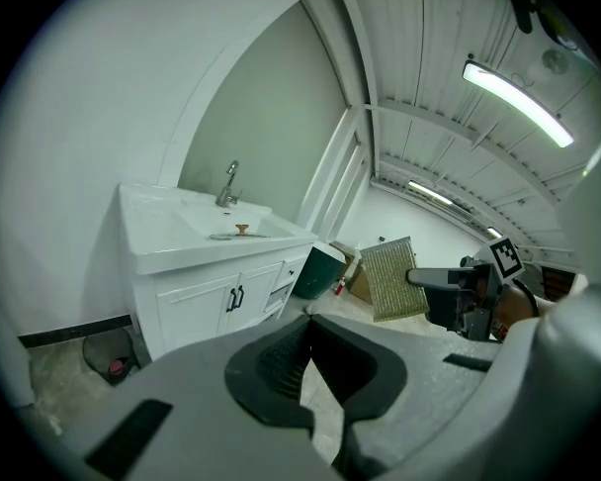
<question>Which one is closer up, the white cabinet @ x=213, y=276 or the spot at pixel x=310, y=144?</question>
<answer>the white cabinet @ x=213, y=276</answer>
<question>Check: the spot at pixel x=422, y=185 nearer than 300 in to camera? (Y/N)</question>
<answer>Y</answer>
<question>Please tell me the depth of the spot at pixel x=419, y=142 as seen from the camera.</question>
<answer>around 2015 mm</answer>
